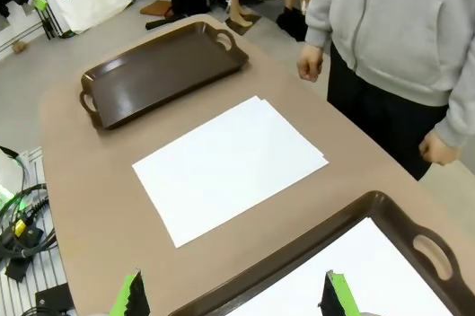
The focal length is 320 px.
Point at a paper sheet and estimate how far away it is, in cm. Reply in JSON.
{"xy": [244, 156], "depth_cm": 58.4}
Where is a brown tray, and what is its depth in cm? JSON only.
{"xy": [190, 57], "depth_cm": 79.4}
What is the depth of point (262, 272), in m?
0.44
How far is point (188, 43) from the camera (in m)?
0.84
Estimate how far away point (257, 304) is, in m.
0.42
